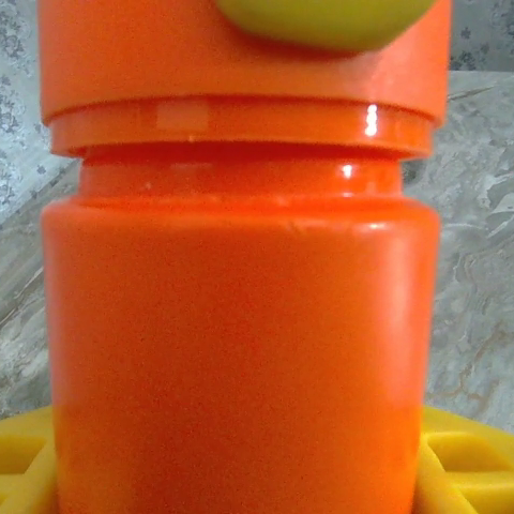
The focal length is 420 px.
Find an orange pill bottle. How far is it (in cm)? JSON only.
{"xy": [236, 352], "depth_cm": 4.6}
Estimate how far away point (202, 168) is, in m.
0.047
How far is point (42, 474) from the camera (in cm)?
5.9
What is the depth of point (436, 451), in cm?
6.9
